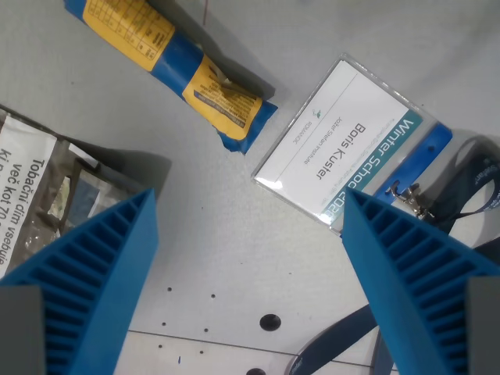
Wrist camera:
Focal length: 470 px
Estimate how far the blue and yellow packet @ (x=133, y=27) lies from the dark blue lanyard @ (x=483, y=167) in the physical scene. It comes to 24.2 cm.
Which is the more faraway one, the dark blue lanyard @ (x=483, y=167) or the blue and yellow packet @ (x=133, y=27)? The dark blue lanyard, I'd say.
